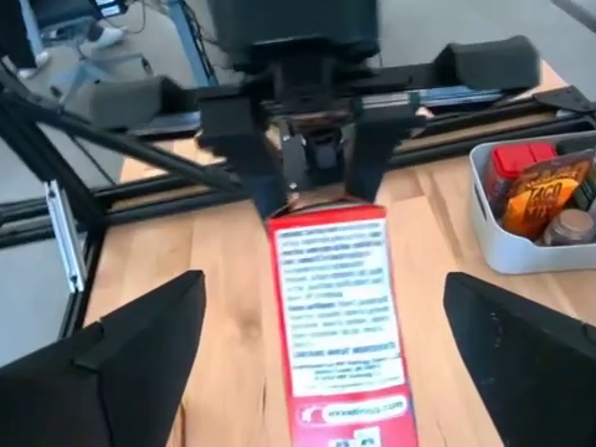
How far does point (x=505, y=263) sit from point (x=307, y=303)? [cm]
It's about 38.2 centimeters.
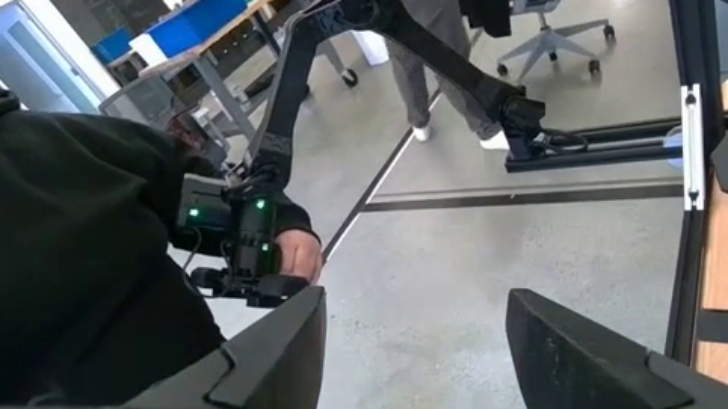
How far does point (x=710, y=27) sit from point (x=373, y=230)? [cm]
It's about 197.4 centimeters.
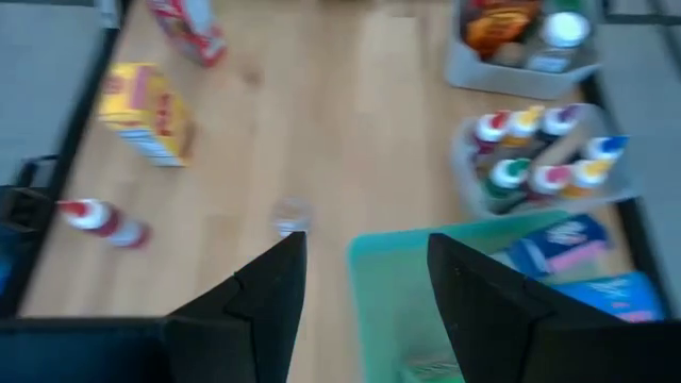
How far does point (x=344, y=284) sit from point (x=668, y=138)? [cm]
It's about 176.7 centimeters.
